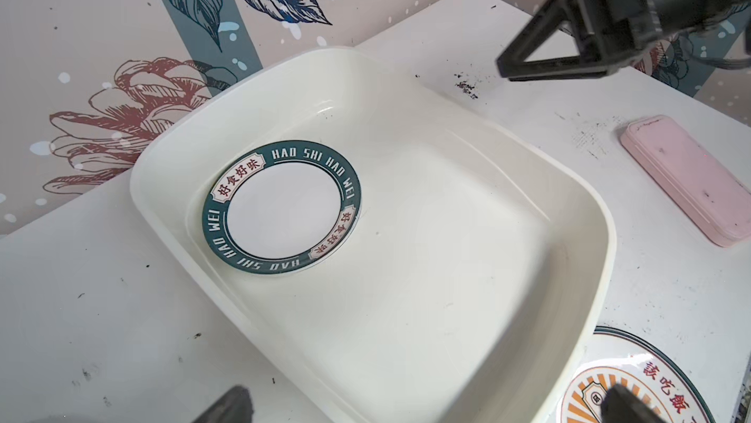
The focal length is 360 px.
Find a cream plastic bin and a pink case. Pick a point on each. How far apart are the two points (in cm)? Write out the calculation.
Cream plastic bin: pixel (425, 333), depth ≈ 37.8 cm
Pink case: pixel (721, 206), depth ≈ 46.5 cm
Difference in the image plane ≈ 40.5 cm
Depth difference = 46.5 - 37.8 = 8.7 cm
Distance = √(difference in the image plane² + depth difference²) = √(40.5² + 8.7²) = 41.4 cm
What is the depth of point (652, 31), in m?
0.220
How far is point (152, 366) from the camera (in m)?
0.349
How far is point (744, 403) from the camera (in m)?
0.378
